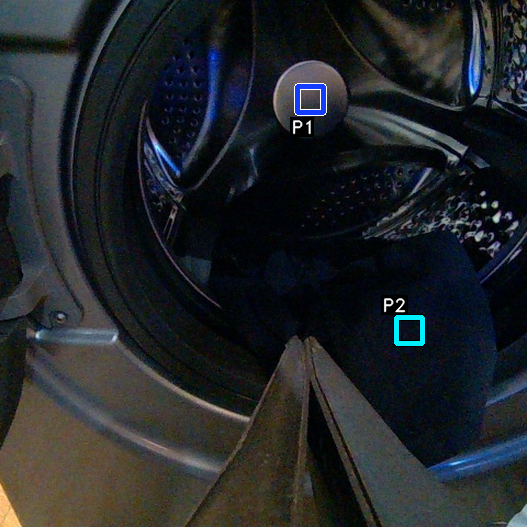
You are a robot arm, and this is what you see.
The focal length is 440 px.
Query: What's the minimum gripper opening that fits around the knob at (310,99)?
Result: 4.2 in
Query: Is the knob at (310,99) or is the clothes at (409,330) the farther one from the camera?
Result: the knob
